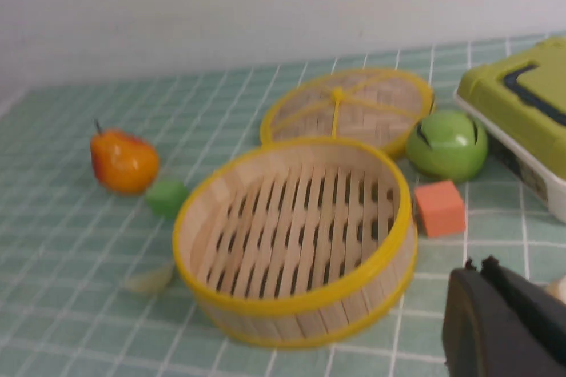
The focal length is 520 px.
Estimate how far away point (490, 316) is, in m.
0.089
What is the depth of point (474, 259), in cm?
45.3
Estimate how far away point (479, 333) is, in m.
0.085
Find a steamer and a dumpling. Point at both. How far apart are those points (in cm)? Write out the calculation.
Steamer: at (298, 313), depth ≈ 40.0 cm
Dumpling: at (564, 286), depth ≈ 38.8 cm
Offset across the image ≈ 19.8 cm
Depth offset = 40.0 − 38.8 = 1.2 cm
Distance = √(offset across the image² + depth offset²) = √(19.8² + 1.2²) = 19.8 cm
